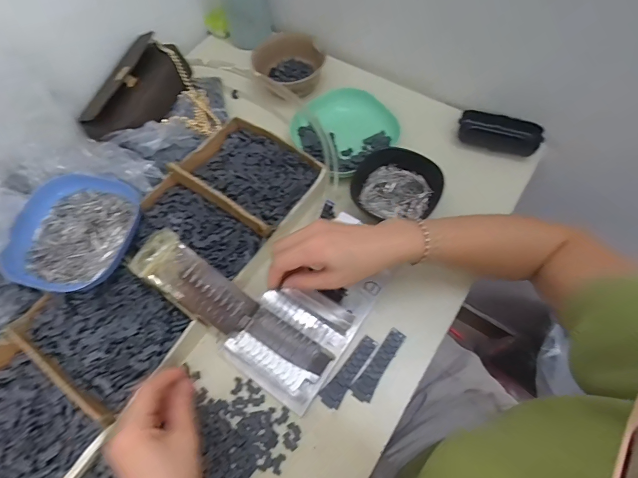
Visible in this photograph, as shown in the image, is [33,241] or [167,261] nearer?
[167,261]

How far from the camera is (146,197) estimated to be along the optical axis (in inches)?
18.68

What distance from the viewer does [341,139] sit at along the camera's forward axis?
22.42 inches

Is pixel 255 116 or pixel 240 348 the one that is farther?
pixel 255 116

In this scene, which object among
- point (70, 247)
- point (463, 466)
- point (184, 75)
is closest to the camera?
point (463, 466)

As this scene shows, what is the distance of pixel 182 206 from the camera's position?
46.8 centimetres

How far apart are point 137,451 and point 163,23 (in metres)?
0.701

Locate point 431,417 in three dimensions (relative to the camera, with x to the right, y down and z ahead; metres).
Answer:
(0.159, 0.252, 0.518)

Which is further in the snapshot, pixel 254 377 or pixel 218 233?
pixel 218 233

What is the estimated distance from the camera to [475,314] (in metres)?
1.047

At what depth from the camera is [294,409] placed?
38.6cm

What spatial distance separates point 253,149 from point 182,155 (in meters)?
0.101

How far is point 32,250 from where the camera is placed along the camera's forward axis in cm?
42.7

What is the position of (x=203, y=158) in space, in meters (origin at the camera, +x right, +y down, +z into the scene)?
(-0.162, -0.112, 0.513)

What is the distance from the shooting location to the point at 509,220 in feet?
1.232

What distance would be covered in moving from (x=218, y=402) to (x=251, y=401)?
0.037 metres

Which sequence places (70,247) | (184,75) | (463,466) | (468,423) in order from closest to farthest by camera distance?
(463,466), (70,247), (468,423), (184,75)

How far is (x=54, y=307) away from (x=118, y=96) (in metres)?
0.294

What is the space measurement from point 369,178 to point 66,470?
452 mm

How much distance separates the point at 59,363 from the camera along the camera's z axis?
384 millimetres

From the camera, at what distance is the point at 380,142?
0.525 meters

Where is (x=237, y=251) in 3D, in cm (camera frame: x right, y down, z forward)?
(-9.9, 1.5, 44.8)

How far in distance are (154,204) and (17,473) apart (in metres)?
0.307
